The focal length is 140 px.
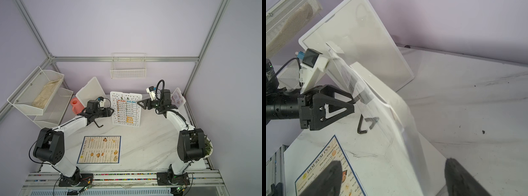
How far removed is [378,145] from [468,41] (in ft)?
1.314

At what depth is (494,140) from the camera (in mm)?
308

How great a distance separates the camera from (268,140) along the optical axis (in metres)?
0.672

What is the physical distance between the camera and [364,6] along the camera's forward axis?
38.0 cm

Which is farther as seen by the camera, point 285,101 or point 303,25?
point 303,25

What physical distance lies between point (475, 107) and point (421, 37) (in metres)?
0.340

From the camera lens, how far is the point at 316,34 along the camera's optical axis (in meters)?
0.387

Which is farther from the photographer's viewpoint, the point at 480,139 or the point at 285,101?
the point at 480,139

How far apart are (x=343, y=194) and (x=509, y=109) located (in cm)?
45.8

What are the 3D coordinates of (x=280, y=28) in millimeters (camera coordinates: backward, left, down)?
(-439, 384, -214)

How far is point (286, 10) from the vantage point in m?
0.516

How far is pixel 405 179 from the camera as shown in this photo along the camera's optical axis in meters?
0.351

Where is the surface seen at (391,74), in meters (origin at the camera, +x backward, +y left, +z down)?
(-0.488, 0.019, -0.077)

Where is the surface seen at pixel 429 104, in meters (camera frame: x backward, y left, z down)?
(-0.426, -0.095, 0.017)

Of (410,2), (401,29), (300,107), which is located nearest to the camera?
(300,107)

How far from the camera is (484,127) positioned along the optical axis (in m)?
0.329

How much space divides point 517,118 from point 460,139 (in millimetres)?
120

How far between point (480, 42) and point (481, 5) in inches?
4.06

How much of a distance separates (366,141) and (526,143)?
0.391m

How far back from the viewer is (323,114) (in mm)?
283

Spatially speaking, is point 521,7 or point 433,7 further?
point 433,7

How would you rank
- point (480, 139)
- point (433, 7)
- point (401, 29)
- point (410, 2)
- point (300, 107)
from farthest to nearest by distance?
point (401, 29), point (410, 2), point (433, 7), point (480, 139), point (300, 107)

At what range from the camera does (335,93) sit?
356 millimetres
